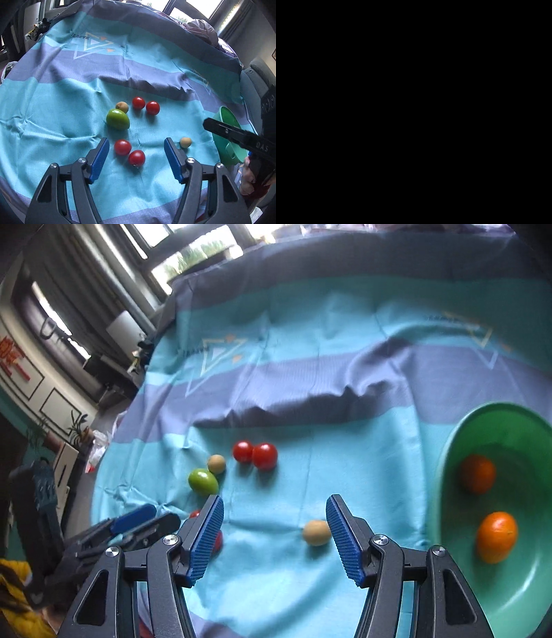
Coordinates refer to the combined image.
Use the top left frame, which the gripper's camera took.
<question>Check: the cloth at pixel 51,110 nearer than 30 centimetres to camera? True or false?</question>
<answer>True.</answer>
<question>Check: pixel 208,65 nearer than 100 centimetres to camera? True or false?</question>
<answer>True.</answer>
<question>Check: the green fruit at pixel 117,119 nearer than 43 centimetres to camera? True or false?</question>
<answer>True.</answer>
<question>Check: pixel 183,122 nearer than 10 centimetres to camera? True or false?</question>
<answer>False.</answer>
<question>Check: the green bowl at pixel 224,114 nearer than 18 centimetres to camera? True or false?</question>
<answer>False.</answer>
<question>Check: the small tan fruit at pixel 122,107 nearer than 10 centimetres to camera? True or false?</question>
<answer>False.</answer>
